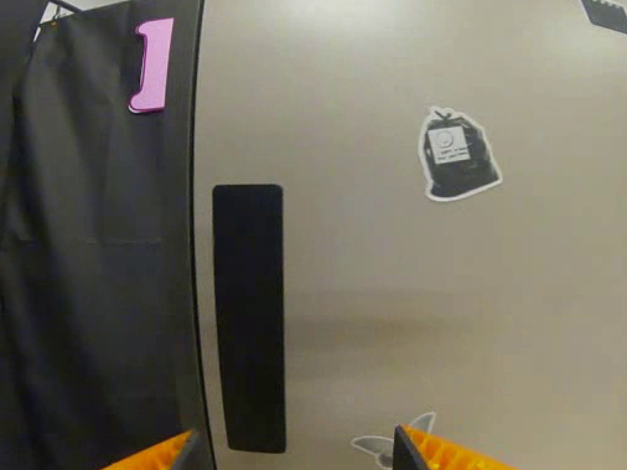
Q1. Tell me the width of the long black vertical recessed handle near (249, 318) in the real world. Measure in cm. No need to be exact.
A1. About 3 cm

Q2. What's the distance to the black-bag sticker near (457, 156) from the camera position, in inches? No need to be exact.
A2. About 7 in

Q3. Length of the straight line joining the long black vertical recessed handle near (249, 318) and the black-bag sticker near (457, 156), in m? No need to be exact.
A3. About 0.14 m

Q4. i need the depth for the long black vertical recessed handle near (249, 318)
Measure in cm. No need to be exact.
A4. About 20 cm

